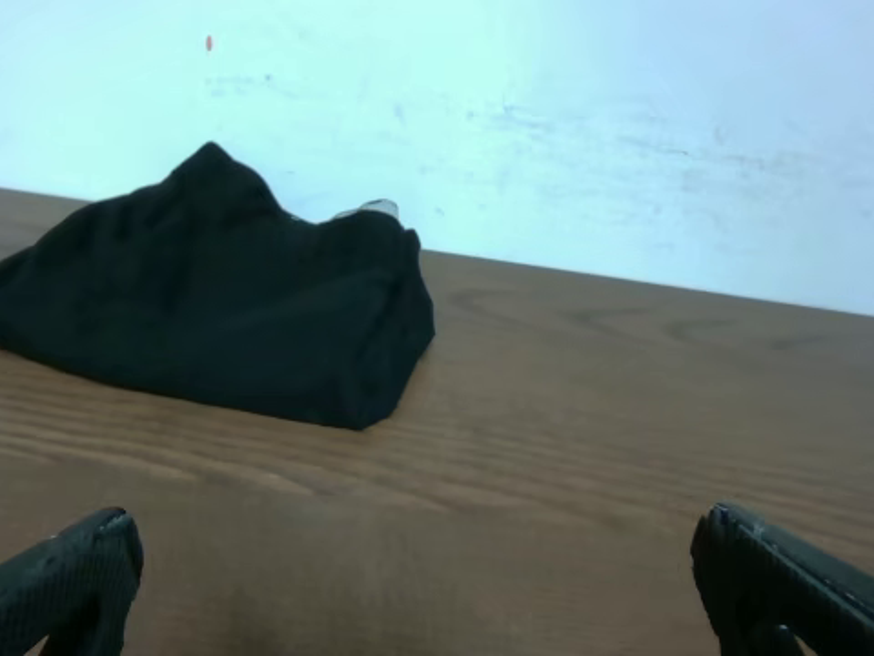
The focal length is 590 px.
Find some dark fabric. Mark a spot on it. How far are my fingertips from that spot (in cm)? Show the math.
Where the fingertips would meet: at (413, 538), depth ≈ 9.5 cm
Dark fabric: at (210, 301), depth ≈ 41.9 cm
Ahead = object depth − fingertip depth = 41.9 − 9.5 = 32.4 cm
Right of the fingertips ≈ -14.8 cm
Down from the fingertips ≈ -5.3 cm
Distance = √(ahead² + right² + down²) = √(32.4² + (-14.8)² + (-5.3)²) = 36.0 cm
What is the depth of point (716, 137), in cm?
56.4
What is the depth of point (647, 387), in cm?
46.4
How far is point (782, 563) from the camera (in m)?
0.07
